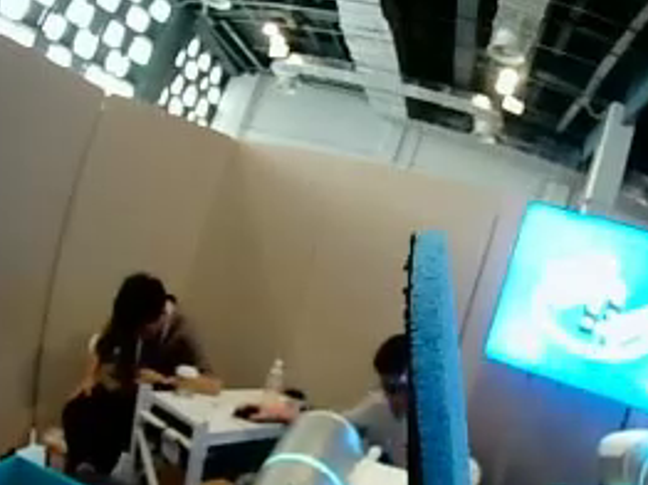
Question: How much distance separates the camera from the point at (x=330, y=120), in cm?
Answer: 774 cm

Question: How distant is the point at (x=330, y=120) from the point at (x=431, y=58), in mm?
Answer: 1807 mm

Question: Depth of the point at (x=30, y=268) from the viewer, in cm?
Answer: 218 cm

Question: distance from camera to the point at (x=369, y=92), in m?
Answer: 7.18 m

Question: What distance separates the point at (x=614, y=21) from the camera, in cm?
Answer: 462 cm

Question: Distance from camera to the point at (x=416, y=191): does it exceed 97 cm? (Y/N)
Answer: Y

